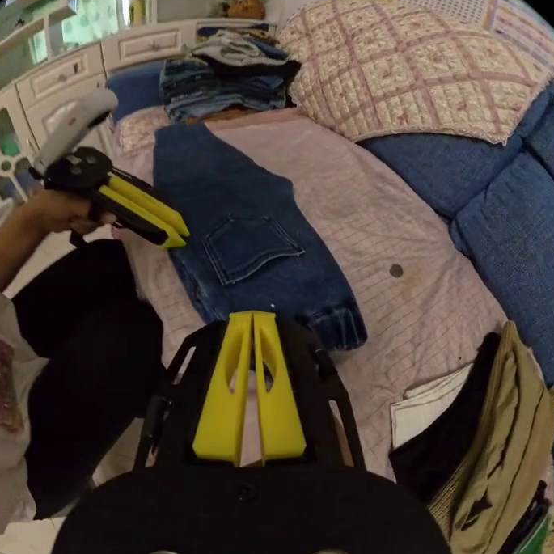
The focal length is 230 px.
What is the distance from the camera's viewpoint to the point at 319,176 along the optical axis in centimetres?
83.3

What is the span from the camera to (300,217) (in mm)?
624

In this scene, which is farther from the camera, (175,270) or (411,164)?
(411,164)

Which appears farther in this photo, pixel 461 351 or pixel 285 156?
pixel 285 156

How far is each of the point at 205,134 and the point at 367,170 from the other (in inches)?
28.57

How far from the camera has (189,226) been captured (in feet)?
1.907

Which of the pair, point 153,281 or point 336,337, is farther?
point 153,281

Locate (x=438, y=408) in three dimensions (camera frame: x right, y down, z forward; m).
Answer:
(0.374, 0.275, 0.376)

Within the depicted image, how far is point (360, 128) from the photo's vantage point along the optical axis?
37.04 inches

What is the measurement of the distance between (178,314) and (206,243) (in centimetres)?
19.1

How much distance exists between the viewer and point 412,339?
507 millimetres

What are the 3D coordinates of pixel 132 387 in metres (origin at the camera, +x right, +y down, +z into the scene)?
(-0.315, 0.229, 0.386)

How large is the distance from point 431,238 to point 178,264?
85.5 cm

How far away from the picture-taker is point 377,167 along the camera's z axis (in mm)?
927

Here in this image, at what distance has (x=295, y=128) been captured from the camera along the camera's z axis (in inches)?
42.25

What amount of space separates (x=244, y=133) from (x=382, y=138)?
2.072ft

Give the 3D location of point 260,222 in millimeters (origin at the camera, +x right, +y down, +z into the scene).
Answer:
(-43, -150, 611)

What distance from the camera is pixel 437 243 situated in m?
0.739

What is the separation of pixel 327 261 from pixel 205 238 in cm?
30.7

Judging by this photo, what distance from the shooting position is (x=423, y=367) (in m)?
0.469

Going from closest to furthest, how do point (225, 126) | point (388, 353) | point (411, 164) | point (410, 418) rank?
point (410, 418) → point (388, 353) → point (411, 164) → point (225, 126)

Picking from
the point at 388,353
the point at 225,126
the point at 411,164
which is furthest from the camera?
the point at 225,126
